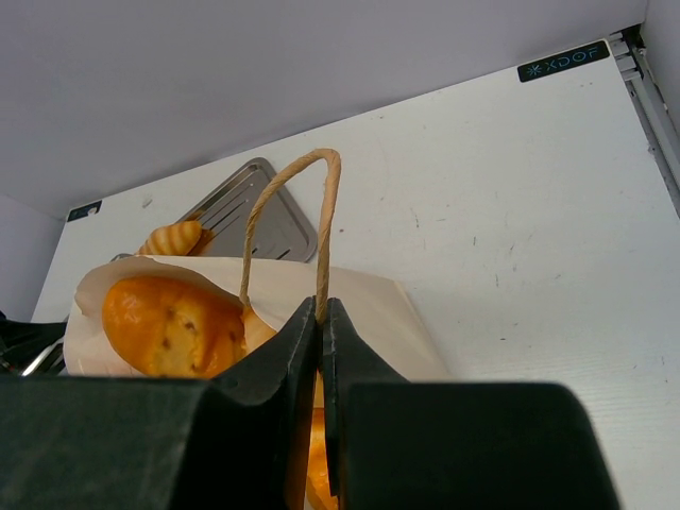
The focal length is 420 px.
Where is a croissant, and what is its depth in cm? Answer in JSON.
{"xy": [185, 238], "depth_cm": 70.7}
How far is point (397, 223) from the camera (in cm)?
57.5
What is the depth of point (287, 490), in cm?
6.9
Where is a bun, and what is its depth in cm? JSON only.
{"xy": [168, 326], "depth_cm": 31.7}
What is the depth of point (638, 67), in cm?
53.1
